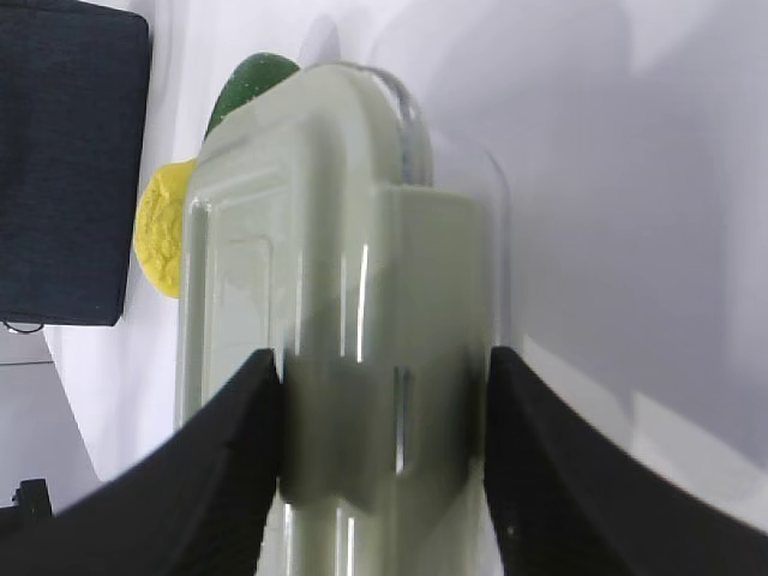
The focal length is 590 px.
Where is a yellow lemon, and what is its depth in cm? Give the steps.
Pixel: (161, 207)
Endpoints: (154, 286), (169, 164)
Apparent span = sqrt((169 - 154)^2 + (286 - 164)^2) = 123 px
Actual span: about 5.9 cm
Depth = focal length * actual span / apparent span = 590 * 5.9 / 123 = 28.3 cm
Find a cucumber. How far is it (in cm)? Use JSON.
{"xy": [262, 71], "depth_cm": 22.0}
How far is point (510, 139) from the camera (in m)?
0.159
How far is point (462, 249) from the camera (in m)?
0.107
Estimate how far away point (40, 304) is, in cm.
42.9
